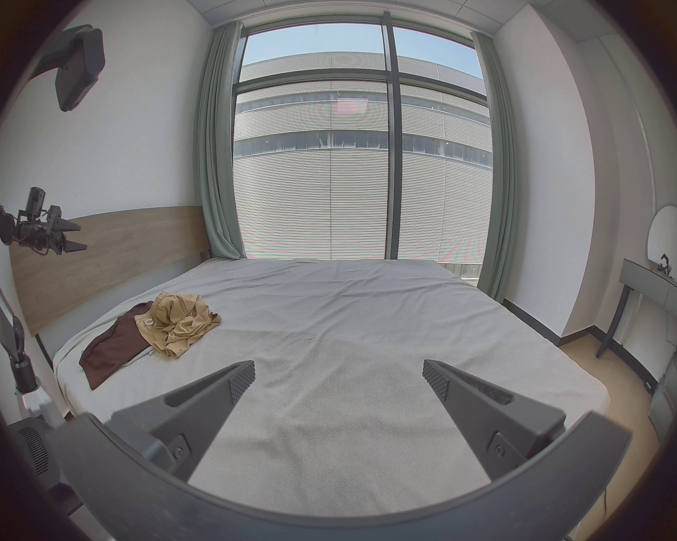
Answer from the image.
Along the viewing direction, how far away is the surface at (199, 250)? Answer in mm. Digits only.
1300
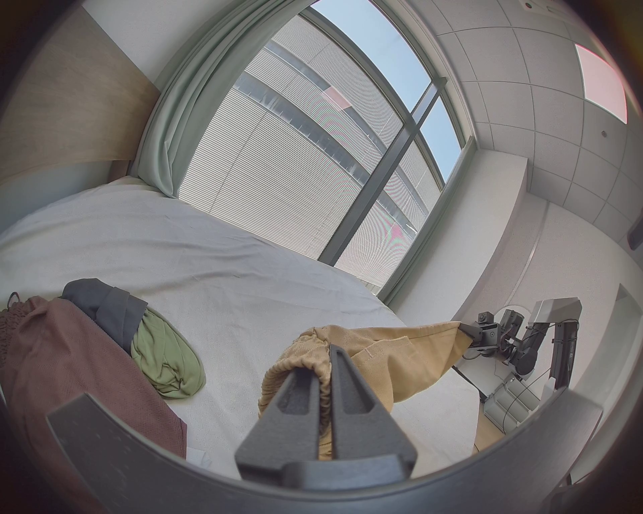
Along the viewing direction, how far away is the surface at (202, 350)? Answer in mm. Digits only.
254
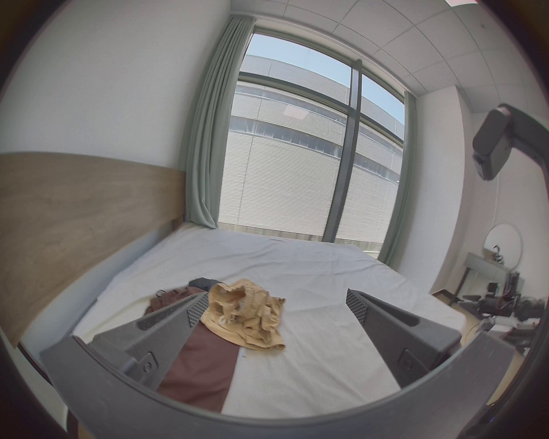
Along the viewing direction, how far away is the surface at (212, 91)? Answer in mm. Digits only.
993
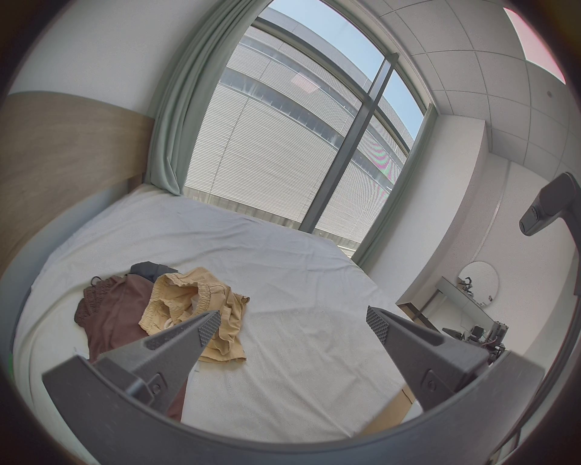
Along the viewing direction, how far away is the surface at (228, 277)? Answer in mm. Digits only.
594
